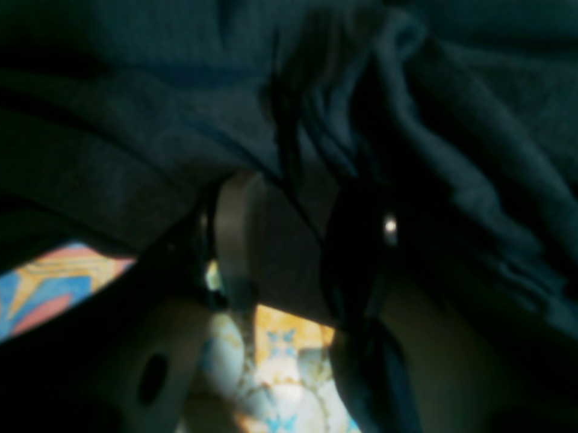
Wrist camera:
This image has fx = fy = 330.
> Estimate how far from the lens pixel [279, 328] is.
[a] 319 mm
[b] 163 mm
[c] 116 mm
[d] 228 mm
[c] 116 mm
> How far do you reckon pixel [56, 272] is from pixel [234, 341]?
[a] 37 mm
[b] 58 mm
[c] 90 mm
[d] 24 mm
[b] 58 mm
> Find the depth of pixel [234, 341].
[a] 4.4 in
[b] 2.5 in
[a] 4.4 in
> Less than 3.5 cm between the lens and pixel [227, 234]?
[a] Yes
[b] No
[b] No
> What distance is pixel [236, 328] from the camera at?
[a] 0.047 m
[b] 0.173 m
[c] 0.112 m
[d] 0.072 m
[c] 0.112 m
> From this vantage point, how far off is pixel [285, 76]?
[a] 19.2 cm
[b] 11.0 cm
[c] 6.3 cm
[b] 11.0 cm
